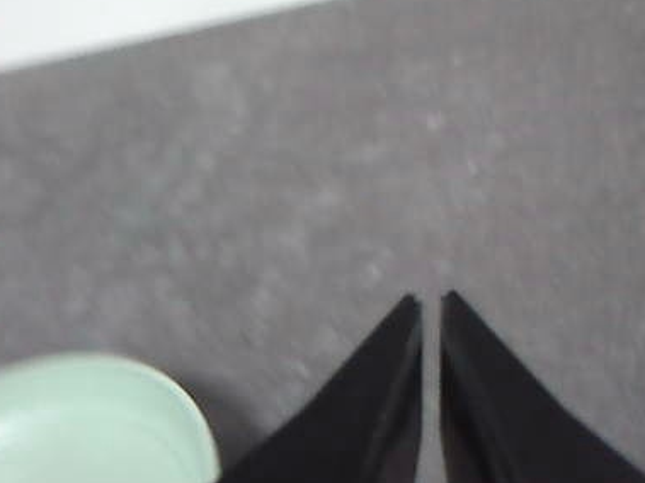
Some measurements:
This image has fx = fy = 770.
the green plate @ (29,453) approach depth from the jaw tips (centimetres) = 15
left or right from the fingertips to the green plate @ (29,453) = left
